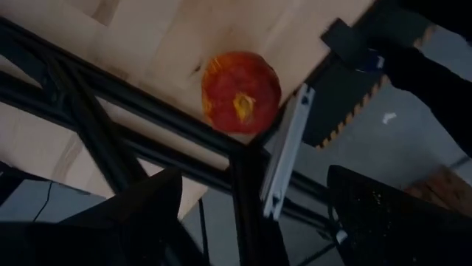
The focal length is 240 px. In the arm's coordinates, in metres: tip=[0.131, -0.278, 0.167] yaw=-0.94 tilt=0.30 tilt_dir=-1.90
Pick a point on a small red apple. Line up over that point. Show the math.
Small red apple: pixel (241, 90)
Spot straight below the gripper: (227, 88)
Offset right in the image ≈ 0.010 m
Offset up in the image ≈ -0.003 m
Image right, in the arm's axes = (cos(yaw), sin(yaw)) = (cos(-0.94), sin(-0.94)) = (0.590, -0.808)
Image up, in the arm's axes = (-sin(yaw), cos(yaw)) = (0.808, 0.590)
Move = offset right × image right + offset up × image up = 0.010 × (0.590, -0.808) + (-0.003) × (0.808, 0.590) = (0.003, -0.010) m
Goal = tip + move = (0.131, -0.278) + (0.003, -0.010) = (0.134, -0.288) m
Length of the move = √(0.003² + (-0.010)²) = 0.010 m
Already lined up (within 0.02 m)? 0.010 < 0.02, so yes
